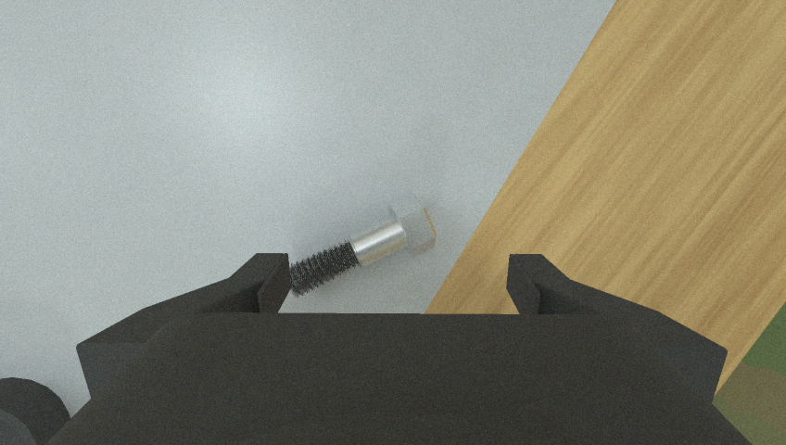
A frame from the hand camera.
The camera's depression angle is 78°.
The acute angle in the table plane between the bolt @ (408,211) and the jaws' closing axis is 24°.
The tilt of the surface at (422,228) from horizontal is 0°.
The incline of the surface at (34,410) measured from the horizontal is 90°.
